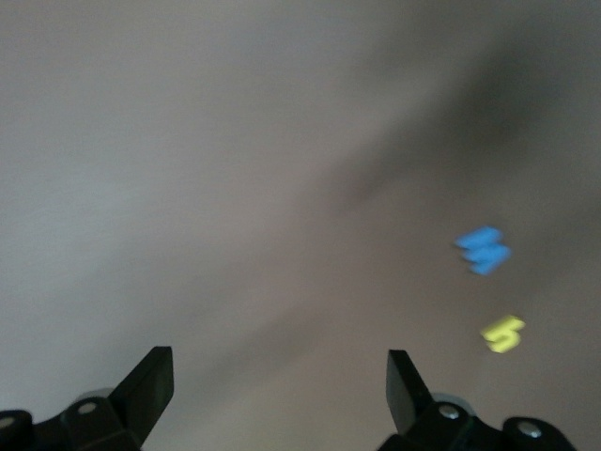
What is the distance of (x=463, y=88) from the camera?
28.3 cm

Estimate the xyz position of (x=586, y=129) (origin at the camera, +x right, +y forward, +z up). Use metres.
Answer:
(0.235, 0.299, 0.083)

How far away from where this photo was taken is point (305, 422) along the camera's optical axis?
36.0 cm

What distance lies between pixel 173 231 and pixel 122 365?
138 mm

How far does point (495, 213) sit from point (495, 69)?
0.382 ft

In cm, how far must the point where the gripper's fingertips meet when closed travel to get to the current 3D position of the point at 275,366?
18.9

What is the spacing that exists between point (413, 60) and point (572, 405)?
0.382m

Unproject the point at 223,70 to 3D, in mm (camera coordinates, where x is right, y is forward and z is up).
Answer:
(-59, 268, 117)

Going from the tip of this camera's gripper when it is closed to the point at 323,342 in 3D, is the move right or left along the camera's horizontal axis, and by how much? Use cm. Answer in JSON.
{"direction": "right", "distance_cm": 2.9}

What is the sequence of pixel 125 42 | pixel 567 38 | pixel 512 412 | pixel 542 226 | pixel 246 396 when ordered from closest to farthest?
pixel 125 42 < pixel 567 38 < pixel 542 226 < pixel 246 396 < pixel 512 412

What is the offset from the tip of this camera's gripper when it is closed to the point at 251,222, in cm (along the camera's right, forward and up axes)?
(-3.3, 13.6, 6.8)

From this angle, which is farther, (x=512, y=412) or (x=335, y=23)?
(x=512, y=412)

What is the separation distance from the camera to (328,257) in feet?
1.029

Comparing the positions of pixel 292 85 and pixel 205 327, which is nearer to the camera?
pixel 292 85

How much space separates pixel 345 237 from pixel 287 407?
0.180 m

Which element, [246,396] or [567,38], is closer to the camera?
[567,38]

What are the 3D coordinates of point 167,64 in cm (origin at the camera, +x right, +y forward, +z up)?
(-9.9, 26.4, 12.1)

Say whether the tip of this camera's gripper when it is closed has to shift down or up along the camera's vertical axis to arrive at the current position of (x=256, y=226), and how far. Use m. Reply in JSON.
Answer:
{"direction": "up", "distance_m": 0.064}

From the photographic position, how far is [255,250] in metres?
0.308

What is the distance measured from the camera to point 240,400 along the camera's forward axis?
348mm

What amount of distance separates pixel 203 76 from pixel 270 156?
0.250 feet

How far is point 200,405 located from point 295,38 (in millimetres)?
332

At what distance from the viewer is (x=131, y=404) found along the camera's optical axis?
11.6cm

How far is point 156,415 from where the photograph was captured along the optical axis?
135 mm

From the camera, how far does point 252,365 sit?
0.338 metres

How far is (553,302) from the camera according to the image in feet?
1.122

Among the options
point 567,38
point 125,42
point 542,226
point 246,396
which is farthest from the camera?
point 246,396
